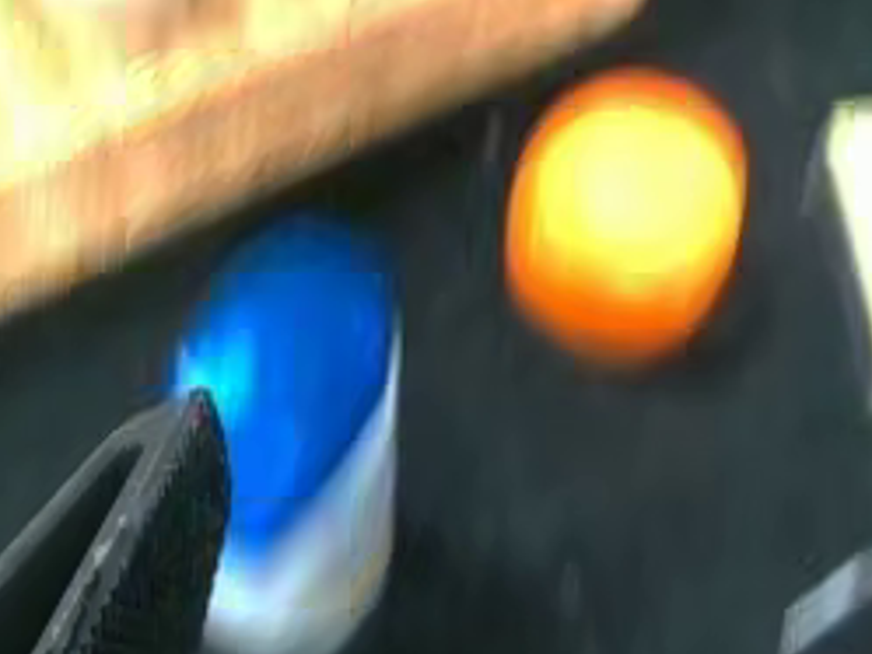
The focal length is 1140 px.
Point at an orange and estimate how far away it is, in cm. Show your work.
Position in the image: (625, 225)
Edge pixels: (512, 193), (735, 238)
Span in pixels = sqrt((735 - 512)**2 + (238 - 193)**2) = 227 px
Actual span ~ 6.8 cm
Distance = focal length * actual span / span in pixels = 1140 * 6.8 / 227 = 34.1 cm
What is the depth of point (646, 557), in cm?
36.3
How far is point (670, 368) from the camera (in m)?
0.385
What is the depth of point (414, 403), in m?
0.369
